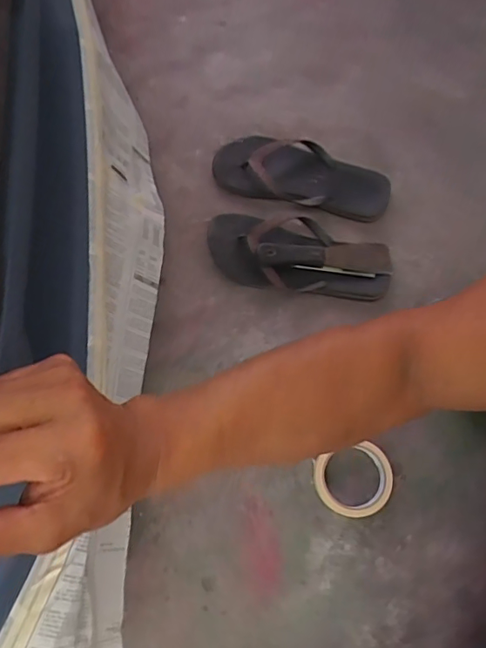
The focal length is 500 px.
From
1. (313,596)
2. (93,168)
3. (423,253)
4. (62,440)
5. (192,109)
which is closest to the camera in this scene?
(62,440)

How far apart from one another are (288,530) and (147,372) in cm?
27.9

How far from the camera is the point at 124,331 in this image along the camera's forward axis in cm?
61.7

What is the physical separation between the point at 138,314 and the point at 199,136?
34.4 cm

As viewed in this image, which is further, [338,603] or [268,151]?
[268,151]

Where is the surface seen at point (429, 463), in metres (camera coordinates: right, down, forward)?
(0.246, 0.184, 0.660)

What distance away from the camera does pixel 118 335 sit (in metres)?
0.61

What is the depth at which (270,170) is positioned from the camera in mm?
761

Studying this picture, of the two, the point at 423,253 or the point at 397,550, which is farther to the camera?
the point at 423,253

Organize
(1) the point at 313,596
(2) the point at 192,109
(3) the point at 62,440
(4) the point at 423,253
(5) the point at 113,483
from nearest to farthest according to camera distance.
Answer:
(3) the point at 62,440 < (5) the point at 113,483 < (1) the point at 313,596 < (4) the point at 423,253 < (2) the point at 192,109

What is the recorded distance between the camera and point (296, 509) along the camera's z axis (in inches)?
26.17

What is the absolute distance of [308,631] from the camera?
610mm

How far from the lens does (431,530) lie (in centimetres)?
64.9

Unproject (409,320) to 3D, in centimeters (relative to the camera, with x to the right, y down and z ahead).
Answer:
(12.0, -0.2, 36.1)

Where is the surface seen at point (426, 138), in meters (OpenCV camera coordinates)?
(0.306, -0.309, 0.837)

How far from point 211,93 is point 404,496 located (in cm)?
71.7

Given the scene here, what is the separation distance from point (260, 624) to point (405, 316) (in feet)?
1.49

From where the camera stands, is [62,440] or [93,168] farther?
[93,168]

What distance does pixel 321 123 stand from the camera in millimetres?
822

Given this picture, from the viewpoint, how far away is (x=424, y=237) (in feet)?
2.53

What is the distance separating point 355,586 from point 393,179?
1.934ft

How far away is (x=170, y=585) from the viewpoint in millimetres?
625

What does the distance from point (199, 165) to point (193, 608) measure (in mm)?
634
